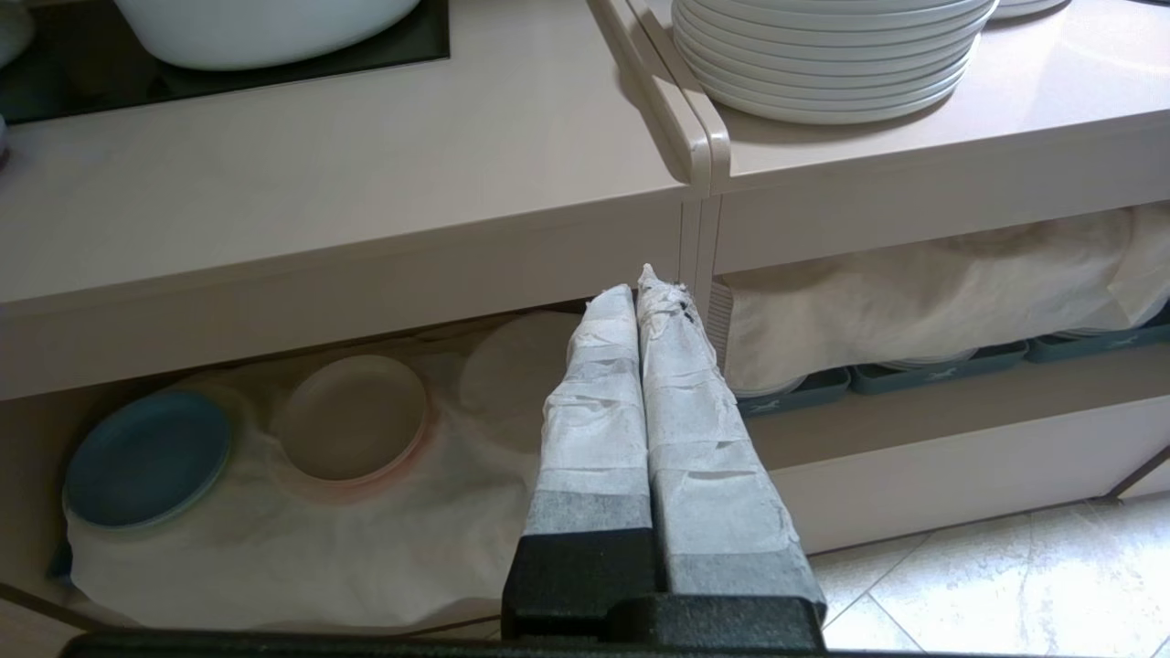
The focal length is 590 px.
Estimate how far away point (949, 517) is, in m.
1.041
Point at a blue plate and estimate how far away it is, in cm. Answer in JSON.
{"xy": [147, 456], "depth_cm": 78.1}
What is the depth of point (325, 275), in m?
0.414
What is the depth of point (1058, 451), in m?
0.919
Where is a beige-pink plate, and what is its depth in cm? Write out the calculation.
Location: (351, 419)
Edge pixels: (287, 455), (422, 381)
Size in pixels = sqrt((422 - 287)^2 + (455 - 381)^2) = 154 px
Physical size ≈ 19.3 cm
Distance = focal length * physical size / size in pixels = 590 * 19.3 / 154 = 73.9 cm
